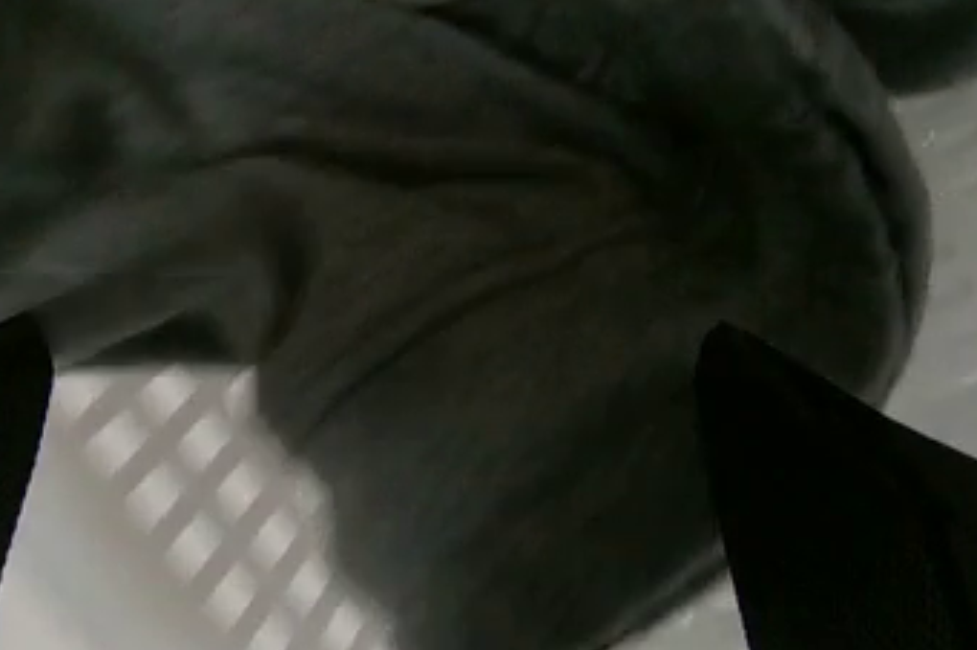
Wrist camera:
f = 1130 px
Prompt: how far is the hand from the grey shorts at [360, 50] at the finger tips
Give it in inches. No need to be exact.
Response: 2 inches

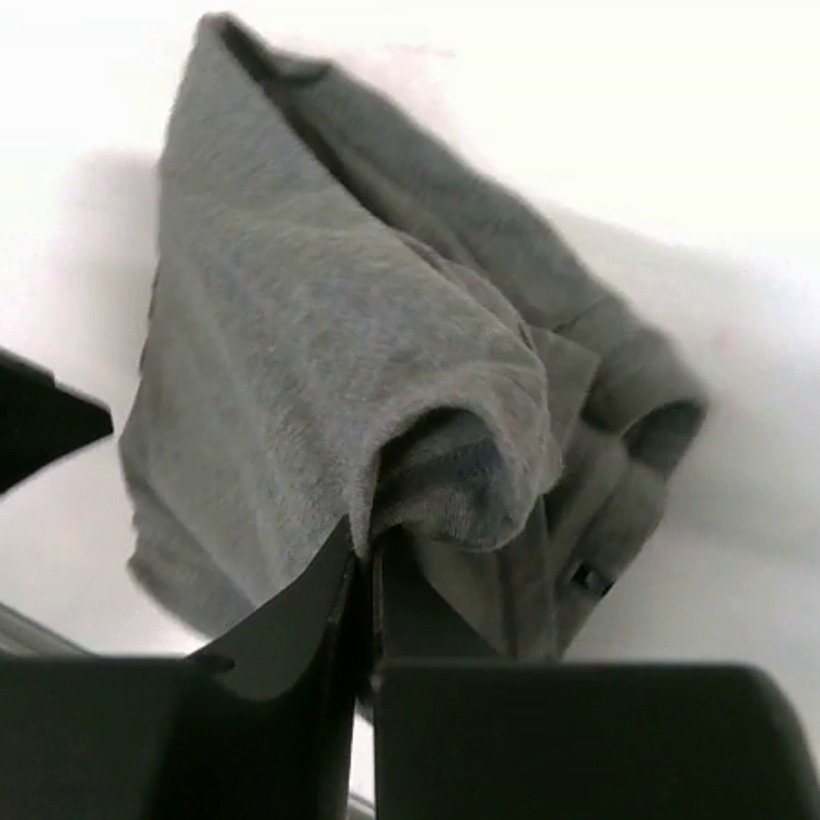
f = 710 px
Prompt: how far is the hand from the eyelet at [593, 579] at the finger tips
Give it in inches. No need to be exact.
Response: 6 inches

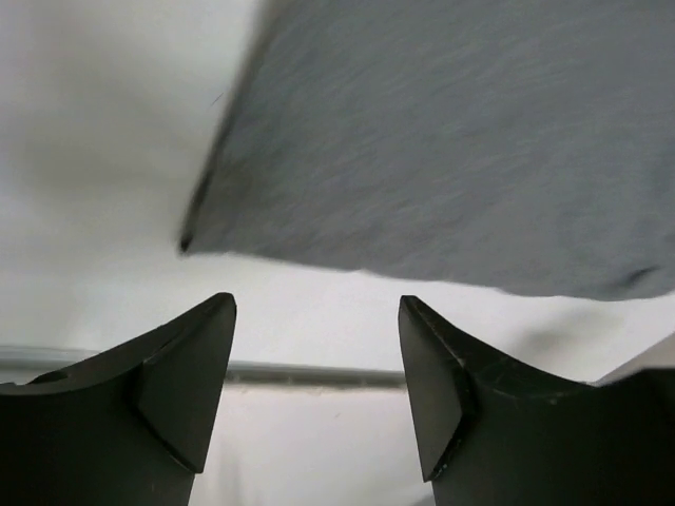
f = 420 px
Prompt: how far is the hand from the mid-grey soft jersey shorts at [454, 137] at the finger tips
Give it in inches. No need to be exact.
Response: 5 inches

